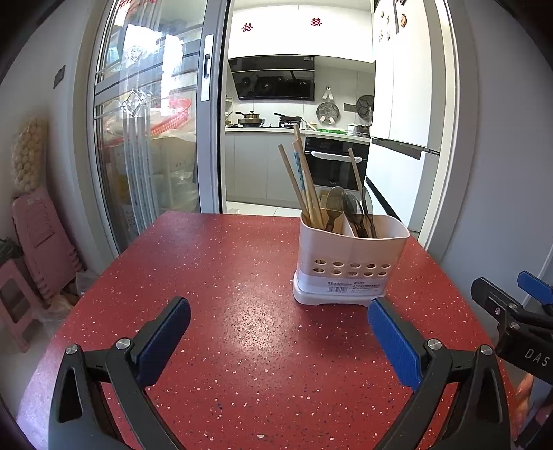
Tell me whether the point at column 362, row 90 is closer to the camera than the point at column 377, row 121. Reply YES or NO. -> NO
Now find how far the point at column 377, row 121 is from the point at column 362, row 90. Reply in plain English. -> Approximately 1192 millimeters.
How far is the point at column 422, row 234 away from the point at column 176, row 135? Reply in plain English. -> Approximately 845 millimeters.
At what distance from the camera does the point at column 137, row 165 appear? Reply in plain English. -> I'd say 620 millimeters.
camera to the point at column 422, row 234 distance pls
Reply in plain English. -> It's 501 millimeters away.
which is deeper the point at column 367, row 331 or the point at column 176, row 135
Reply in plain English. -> The farther one is the point at column 176, row 135.
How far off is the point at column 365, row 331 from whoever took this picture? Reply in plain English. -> It's about 264 millimeters away.
